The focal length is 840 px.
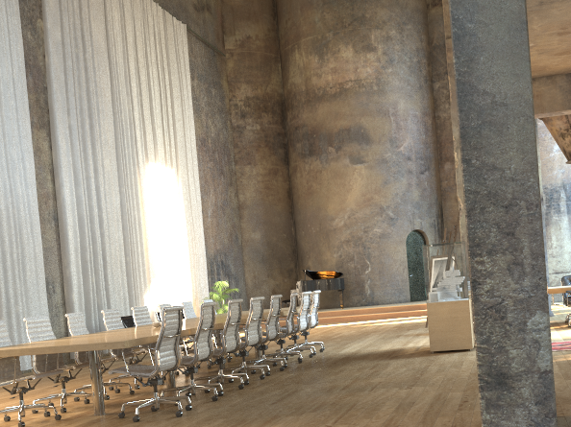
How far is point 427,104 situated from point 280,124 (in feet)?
16.3

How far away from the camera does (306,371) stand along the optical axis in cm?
1076

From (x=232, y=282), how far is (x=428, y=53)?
9.86 meters

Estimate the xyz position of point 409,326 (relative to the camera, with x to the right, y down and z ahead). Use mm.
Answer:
(2800, 2564, 18920)

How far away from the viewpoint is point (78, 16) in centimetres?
1815

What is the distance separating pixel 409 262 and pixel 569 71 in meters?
15.0

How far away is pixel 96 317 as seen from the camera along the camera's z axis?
17.2 metres

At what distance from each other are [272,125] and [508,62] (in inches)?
941

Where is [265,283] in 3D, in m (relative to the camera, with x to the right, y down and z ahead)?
(-0.65, 2.33, 27.96)

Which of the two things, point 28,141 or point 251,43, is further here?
point 251,43

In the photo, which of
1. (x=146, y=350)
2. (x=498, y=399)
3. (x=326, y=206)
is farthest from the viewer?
(x=326, y=206)

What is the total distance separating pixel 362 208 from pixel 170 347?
19095mm

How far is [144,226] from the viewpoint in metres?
20.0

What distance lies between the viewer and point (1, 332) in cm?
842

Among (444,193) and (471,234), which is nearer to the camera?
(471,234)

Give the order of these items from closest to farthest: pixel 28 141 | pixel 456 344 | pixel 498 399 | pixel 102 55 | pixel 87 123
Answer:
pixel 498 399 < pixel 456 344 < pixel 28 141 < pixel 87 123 < pixel 102 55

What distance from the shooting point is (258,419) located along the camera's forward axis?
23.1 feet

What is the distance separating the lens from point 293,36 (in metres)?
28.3

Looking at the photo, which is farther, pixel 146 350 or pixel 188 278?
pixel 188 278

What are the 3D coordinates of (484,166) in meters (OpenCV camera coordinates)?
(1.20, -0.28, 5.13)

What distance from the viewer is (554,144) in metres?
25.4

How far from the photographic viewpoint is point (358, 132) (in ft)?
88.2

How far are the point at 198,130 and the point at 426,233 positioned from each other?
7.90m
